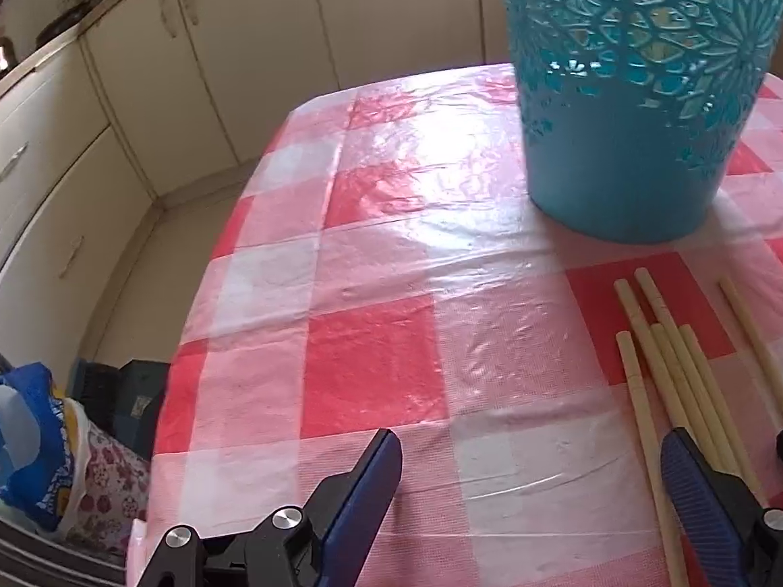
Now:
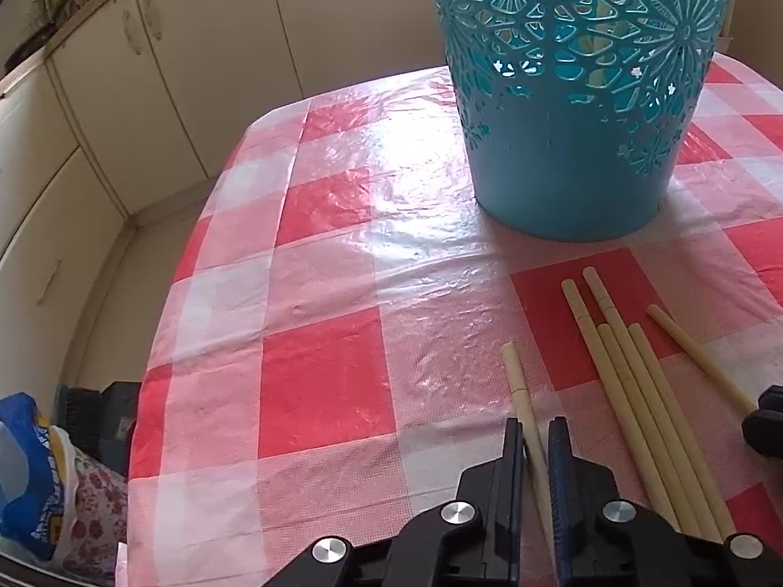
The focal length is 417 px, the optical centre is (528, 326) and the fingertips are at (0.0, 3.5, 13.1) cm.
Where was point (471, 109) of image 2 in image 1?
[535, 105]
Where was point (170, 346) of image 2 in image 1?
[208, 321]
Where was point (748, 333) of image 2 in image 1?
out of view
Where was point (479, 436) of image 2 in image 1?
[533, 426]
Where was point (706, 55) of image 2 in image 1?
[762, 70]
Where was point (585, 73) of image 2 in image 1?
[653, 79]
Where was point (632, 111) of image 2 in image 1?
[694, 119]
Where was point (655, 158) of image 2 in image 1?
[710, 165]
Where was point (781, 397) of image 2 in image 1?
out of view
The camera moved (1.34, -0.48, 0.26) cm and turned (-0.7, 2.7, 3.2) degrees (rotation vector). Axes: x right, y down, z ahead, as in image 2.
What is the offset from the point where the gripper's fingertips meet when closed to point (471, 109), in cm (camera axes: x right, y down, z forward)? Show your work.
Same point in image 1: (535, 105)
Lens distortion: too large to triangulate
Depth by eye ~ 14.9 cm
Right of the camera ~ -2.3 cm
Down from the camera ~ -8.6 cm
Offset = (right, down, depth) - fingertips = (-2.3, -8.6, 14.9) - (0.0, 3.5, 13.1) = (-2.3, -12.1, 1.8) cm
Is that point where the fingertips would close? no
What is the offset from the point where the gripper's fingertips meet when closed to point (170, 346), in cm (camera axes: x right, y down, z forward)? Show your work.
Same point in image 1: (208, 321)
Lens distortion: too large to triangulate
Depth by eye ~ 15.0 cm
Right of the camera ~ -17.8 cm
Down from the camera ~ 1.0 cm
Offset = (right, down, depth) - fingertips = (-17.8, 1.0, 15.0) - (0.0, 3.5, 13.1) = (-17.8, -2.5, 1.9) cm
Is that point where the fingertips would close? no
